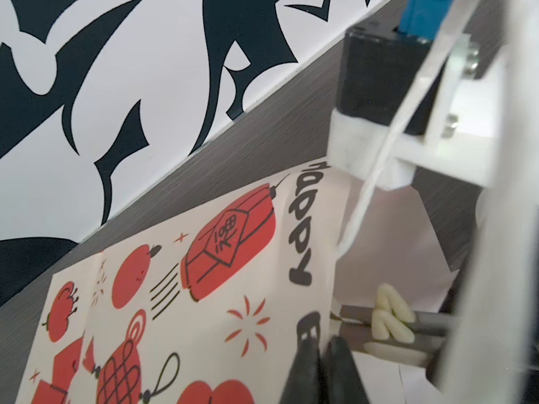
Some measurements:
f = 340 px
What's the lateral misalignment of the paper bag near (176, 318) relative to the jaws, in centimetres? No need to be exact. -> Looks like 6 centimetres to the left.
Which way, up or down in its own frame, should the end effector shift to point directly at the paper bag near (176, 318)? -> Move down.
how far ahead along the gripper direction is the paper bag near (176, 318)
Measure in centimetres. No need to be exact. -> I'd say 5 centimetres.
